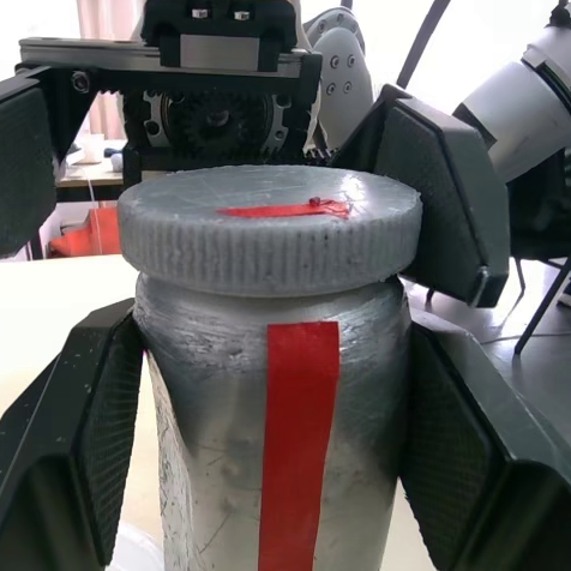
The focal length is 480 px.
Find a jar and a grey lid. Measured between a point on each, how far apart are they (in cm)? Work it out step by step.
Jar: at (226, 280), depth ≈ 6.3 cm
Grey lid: at (178, 238), depth ≈ 6.5 cm
Offset in the image plane ≈ 0.9 cm
Depth offset = 6.5 − 6.3 = 0.2 cm
Straight-line distance = √(offset in the image plane² + depth offset²) = √(0.9² + 0.2²) = 0.9 cm
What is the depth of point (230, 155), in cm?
14.2
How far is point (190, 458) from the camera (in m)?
0.077
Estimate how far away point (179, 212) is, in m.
0.066
